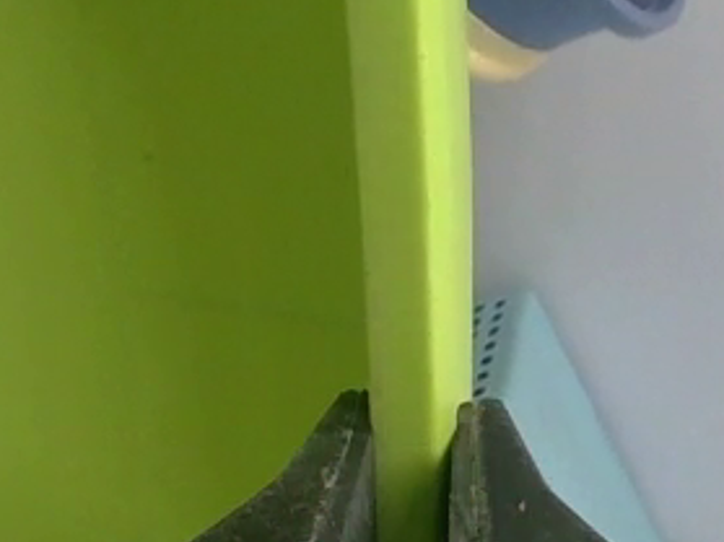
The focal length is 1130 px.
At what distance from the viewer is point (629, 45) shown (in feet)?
2.120

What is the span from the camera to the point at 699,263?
2.347ft

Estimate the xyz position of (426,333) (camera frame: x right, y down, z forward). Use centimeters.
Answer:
(0.8, 0.7, 12.7)

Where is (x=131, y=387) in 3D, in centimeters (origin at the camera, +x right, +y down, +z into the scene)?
(-3.9, 2.0, 19.7)

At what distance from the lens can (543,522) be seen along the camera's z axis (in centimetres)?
9.5

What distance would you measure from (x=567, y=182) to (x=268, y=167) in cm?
55.2

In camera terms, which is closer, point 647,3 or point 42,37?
point 42,37

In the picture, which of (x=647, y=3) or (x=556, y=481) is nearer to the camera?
(x=647, y=3)

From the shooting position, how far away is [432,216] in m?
0.127

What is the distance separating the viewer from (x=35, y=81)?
0.193 metres

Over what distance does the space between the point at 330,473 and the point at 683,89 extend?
59.0 centimetres

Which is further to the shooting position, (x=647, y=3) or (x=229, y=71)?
(x=647, y=3)

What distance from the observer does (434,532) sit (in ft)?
0.418

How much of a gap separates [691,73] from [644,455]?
30.7 cm

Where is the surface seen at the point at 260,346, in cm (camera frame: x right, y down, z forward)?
(-1.6, 1.2, 18.6)

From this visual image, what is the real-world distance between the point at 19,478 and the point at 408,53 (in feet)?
0.398

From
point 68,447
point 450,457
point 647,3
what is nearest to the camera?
point 450,457

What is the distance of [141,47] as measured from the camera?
7.27 inches

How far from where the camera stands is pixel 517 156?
708 mm

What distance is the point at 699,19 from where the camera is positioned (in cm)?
62.5

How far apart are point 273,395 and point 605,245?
569 mm

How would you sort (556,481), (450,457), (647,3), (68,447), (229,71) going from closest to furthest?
(450,457) → (229,71) → (68,447) → (647,3) → (556,481)
